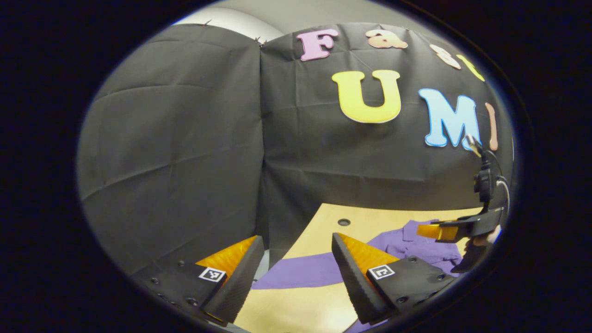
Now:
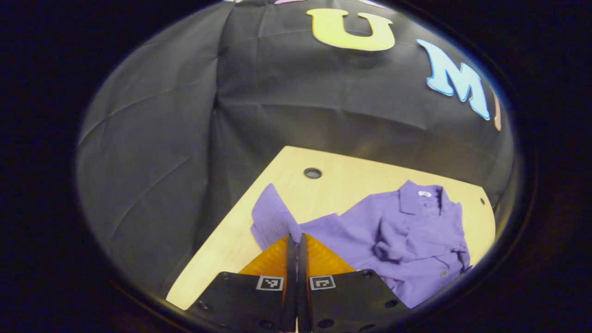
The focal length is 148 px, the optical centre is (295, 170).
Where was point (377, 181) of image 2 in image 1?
[388, 223]
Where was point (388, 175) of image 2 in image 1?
[396, 218]
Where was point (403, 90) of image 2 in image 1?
[405, 154]
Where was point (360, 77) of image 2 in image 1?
[375, 149]
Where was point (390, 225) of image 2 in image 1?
[393, 248]
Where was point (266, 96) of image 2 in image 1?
[307, 164]
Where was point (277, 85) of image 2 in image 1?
[315, 156]
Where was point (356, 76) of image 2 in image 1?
[372, 149]
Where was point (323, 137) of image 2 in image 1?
[350, 196]
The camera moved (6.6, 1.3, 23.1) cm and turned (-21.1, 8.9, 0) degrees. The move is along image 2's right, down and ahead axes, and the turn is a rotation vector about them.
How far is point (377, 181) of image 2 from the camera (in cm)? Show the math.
Match in image 1: (388, 223)
Lens distortion: too large to triangulate
Depth ≈ 39.8 cm
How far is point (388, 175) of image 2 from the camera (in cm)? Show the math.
Match in image 1: (396, 218)
Lens distortion: too large to triangulate
Depth ≈ 42.0 cm
